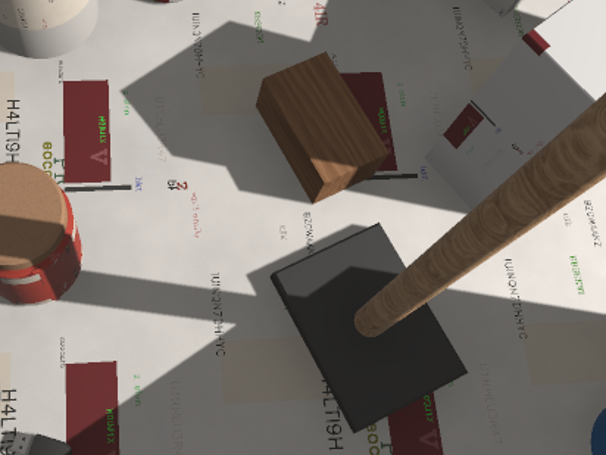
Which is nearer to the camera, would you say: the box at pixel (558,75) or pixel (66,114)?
The box at pixel (558,75).
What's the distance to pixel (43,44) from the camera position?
Roughly 22.0 inches.
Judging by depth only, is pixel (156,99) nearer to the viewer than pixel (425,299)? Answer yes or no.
No.
